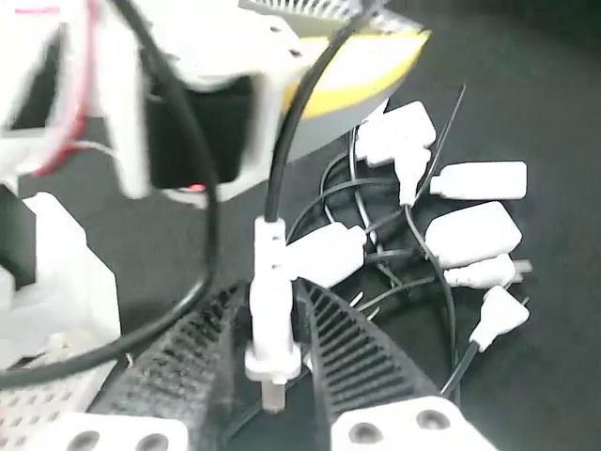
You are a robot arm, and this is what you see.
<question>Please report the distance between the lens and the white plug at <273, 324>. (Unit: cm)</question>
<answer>Approximately 11.6 cm.</answer>
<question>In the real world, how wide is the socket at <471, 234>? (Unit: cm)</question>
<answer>Approximately 3.4 cm.</answer>
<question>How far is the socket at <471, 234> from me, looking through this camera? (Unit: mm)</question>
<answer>Approximately 259 mm.</answer>
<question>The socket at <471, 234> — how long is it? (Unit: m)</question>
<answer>Approximately 0.054 m.</answer>
